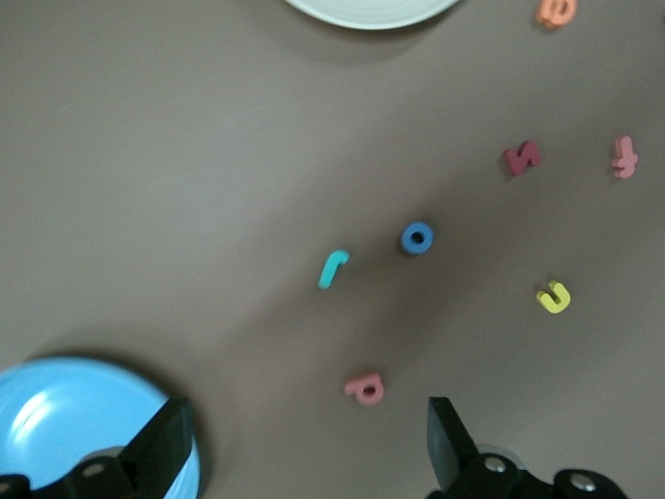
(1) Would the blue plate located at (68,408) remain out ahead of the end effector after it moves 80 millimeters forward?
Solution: yes
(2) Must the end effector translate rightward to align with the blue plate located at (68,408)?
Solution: no
